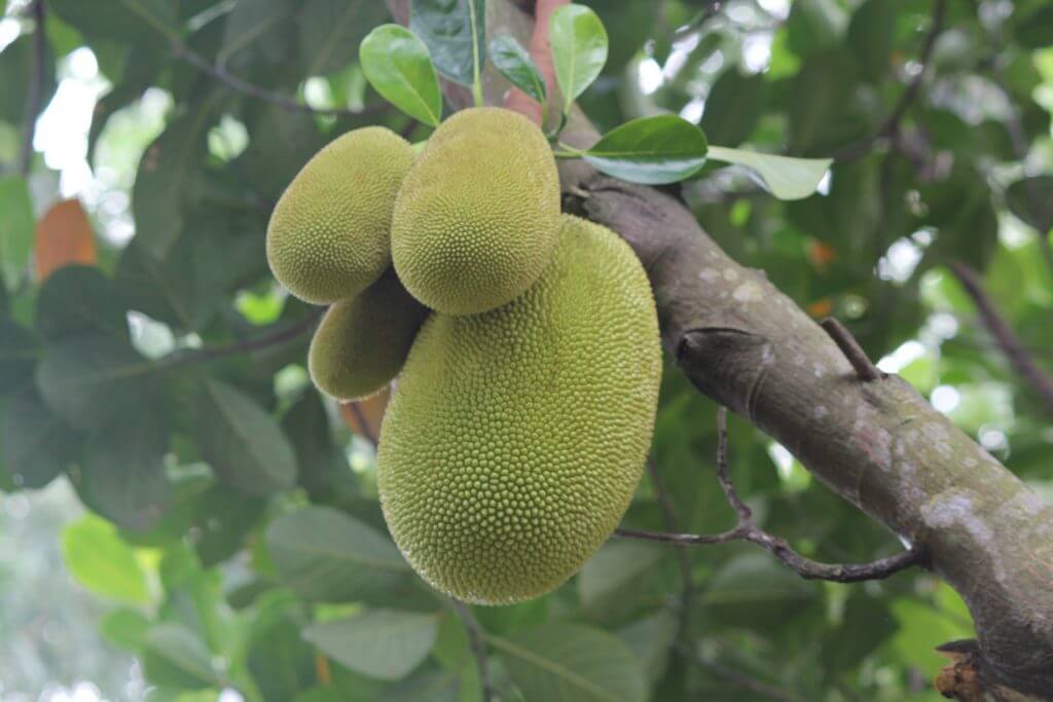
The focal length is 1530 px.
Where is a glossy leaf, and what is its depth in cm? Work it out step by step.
Position in the image: (333, 556)
Edge pixels: (266, 538), (407, 574)
Apparent span = sqrt((407 - 266)^2 + (574 - 538)^2) = 146 px
Real span: about 15.4 cm
Distance = focal length * real span / apparent span = 1530 * 15.4 / 146 = 161.4 cm
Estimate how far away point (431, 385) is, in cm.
115.3
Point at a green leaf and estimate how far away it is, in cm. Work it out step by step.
Position in the image: (170, 180)
Edge pixels: (146, 252), (197, 106)
Apparent span = sqrt((197 - 146)^2 + (252 - 106)^2) = 155 px
Real span: about 17.4 cm
Distance = focal length * real span / apparent span = 1530 * 17.4 / 155 = 171.8 cm
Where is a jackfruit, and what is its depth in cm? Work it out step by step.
Position in the image: (525, 428)
Edge pixels: (440, 588), (620, 242)
Apparent span = sqrt((620 - 440)^2 + (588 - 242)^2) = 390 px
Real span: about 28.7 cm
Distance = focal length * real span / apparent span = 1530 * 28.7 / 390 = 112.6 cm
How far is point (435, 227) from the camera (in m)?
1.10
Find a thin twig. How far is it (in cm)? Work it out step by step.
Position in the image: (771, 540)
Edge pixels: (617, 529), (922, 563)
Apparent span = sqrt((922 - 617)^2 + (563 - 529)^2) = 307 px
Real span: about 21.7 cm
Distance = focal length * real span / apparent span = 1530 * 21.7 / 307 = 108.1 cm
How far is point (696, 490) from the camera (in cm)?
176.1
